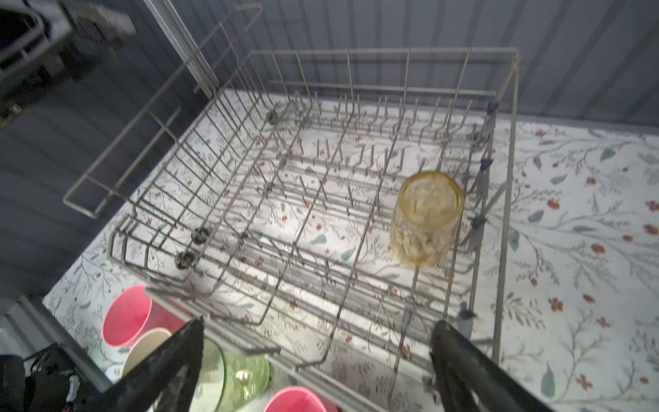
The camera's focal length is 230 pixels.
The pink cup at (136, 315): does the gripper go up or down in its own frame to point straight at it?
Shift down.

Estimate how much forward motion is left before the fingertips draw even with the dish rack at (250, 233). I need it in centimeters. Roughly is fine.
32 cm.

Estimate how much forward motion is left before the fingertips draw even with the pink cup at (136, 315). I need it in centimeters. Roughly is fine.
19 cm.

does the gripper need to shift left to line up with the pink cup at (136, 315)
Yes.

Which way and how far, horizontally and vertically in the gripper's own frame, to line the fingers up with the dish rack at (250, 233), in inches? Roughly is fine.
Go 6 in left and 7 in down.

